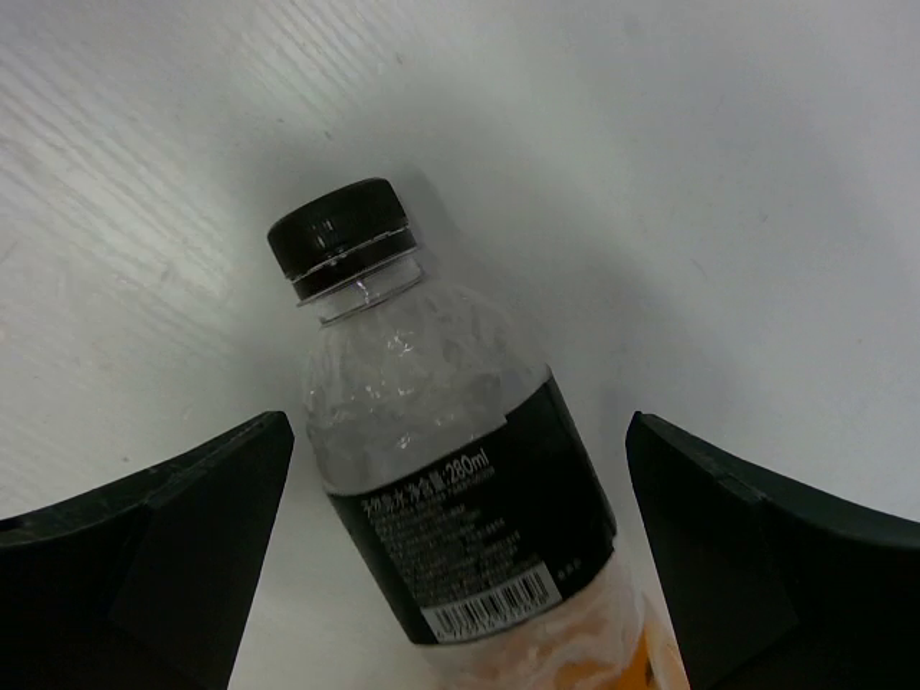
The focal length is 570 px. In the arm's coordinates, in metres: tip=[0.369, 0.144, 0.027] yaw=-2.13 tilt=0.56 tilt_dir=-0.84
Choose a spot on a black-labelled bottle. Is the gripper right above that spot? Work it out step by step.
Black-labelled bottle: pixel (463, 506)
Going straight down, the gripper lands at: (455, 421)
Error right in the image ≈ -0.003 m
Error up in the image ≈ -0.002 m
Image right, in the arm's axes = (cos(yaw), sin(yaw)) = (cos(-2.13), sin(-2.13)) = (-0.531, -0.848)
Image up, in the arm's axes = (-sin(yaw), cos(yaw)) = (0.848, -0.531)
Move = error right · image right + error up · image up = -0.003 · (-0.531, -0.848) + (-0.002) · (0.848, -0.531) = (0.000, 0.004) m
New position = tip + move = (0.369, 0.144) + (0.000, 0.004) = (0.369, 0.148) m
Length of the move = √(0.000² + 0.004²) = 0.004 m
Lined up (within 0.02 m)? 0.004 < 0.02, so yes
